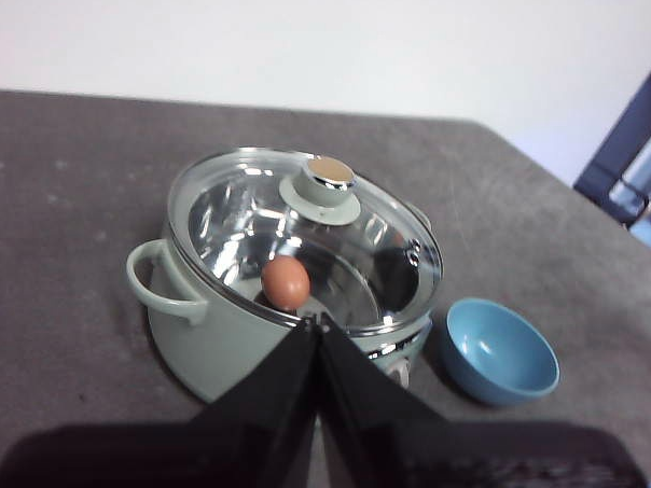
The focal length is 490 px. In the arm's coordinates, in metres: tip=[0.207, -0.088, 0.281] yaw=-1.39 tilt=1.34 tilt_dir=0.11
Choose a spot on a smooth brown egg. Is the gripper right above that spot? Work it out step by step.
Smooth brown egg: at (285, 281)
Going straight down, the gripper lands: below the image
Gap right in the image ≈ 0.025 m
Gap up in the image ≈ 0.238 m
Image right, in the arm's axes = (cos(yaw), sin(yaw)) = (cos(-1.39), sin(-1.39)) = (0.180, -0.984)
Image up, in the arm's axes = (-sin(yaw), cos(yaw)) = (0.984, 0.180)
Move = gap right × image right + gap up × image up = 0.025 × (0.180, -0.984) + 0.238 × (0.984, 0.180) = (0.239, 0.018) m
New position = tip + move = (0.207, -0.088) + (0.239, 0.018) = (0.446, -0.070) m
Length of the move = √(0.239² + 0.018²) = 0.240 m
Lined up (within 0.02 m)? 0.240 ≥ 0.02, so no
